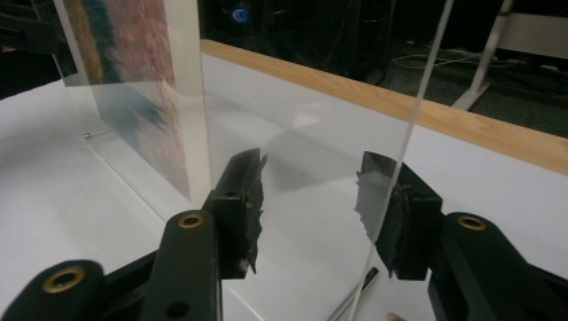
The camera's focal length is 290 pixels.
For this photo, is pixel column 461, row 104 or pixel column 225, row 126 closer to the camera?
pixel column 225, row 126
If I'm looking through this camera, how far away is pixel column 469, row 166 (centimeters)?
25.5
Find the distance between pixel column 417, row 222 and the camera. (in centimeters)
7.4
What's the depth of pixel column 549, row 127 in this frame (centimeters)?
129.1
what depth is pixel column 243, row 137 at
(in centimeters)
9.8
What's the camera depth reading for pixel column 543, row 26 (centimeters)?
123.0
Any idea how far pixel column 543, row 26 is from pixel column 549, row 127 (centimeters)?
43.8
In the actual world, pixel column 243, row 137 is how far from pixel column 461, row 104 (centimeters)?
162.6
